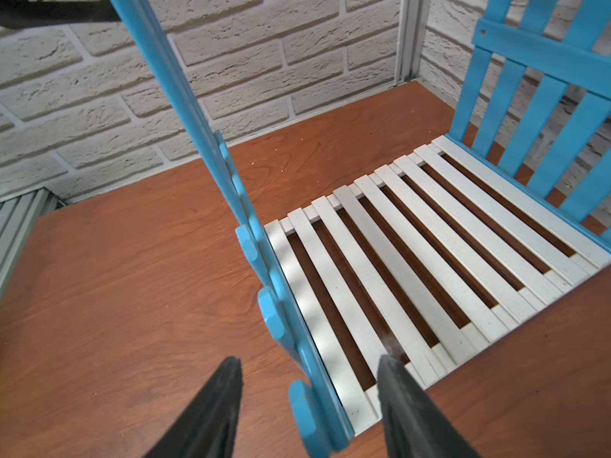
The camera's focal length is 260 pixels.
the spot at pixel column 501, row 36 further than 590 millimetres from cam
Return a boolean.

False

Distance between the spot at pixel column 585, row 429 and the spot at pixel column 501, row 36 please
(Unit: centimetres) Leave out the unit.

32.3

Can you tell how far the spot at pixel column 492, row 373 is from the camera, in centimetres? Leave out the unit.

21.5

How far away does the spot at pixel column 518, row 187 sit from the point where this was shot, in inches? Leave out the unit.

11.3

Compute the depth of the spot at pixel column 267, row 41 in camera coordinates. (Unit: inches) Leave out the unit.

16.9

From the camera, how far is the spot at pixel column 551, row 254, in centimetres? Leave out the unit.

24.2

